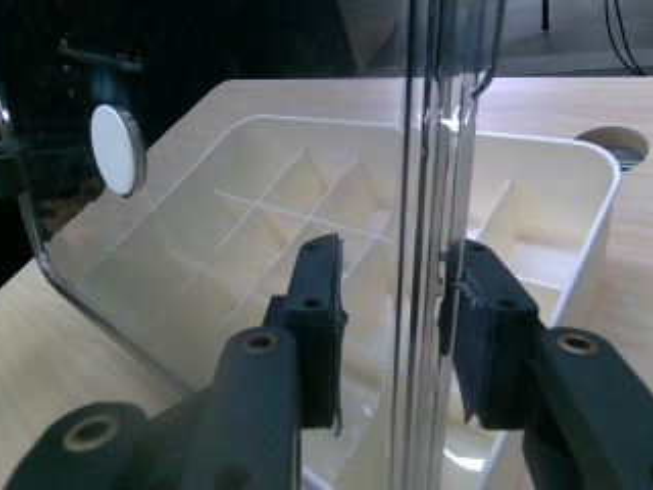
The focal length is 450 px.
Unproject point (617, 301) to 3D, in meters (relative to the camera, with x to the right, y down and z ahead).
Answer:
(0.155, 0.030, 0.227)

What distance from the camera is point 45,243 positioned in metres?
0.290

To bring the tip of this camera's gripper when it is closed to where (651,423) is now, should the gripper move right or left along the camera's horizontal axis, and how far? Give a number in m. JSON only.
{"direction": "right", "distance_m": 0.024}

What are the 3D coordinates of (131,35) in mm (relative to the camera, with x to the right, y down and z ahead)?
(-80, -87, 188)

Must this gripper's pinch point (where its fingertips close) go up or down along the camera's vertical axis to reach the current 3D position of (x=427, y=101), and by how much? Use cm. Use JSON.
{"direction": "up", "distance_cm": 3.0}

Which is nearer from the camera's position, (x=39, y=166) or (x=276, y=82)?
(x=276, y=82)

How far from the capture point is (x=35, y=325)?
454 mm

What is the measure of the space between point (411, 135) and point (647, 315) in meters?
0.213

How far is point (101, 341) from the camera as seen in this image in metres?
0.389

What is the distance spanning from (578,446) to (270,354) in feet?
0.143

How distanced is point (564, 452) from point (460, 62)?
2.43 inches

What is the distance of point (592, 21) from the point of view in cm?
141.5

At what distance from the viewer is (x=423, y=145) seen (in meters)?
0.074

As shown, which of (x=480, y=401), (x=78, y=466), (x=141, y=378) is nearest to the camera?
(x=78, y=466)

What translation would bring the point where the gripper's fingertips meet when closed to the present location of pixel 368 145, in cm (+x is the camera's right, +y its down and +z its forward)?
(-0.5, -3.1, 0.0)

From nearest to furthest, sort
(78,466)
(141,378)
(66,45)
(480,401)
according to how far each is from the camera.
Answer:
(78,466) → (480,401) → (66,45) → (141,378)

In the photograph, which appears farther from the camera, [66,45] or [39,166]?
[39,166]

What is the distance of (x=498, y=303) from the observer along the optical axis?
7.4 centimetres

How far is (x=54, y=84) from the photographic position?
9.09 inches

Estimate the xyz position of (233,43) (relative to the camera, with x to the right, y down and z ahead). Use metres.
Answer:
(-0.030, -0.067, 0.148)

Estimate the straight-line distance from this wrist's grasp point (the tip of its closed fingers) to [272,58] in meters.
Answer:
0.072

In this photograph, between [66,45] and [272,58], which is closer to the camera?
[272,58]

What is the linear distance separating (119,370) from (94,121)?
21.6 cm

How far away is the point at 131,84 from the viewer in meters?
0.195

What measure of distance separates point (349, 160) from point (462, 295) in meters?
0.053

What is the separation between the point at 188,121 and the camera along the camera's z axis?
7.10 inches

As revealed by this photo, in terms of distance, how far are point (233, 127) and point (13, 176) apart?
18.7 cm
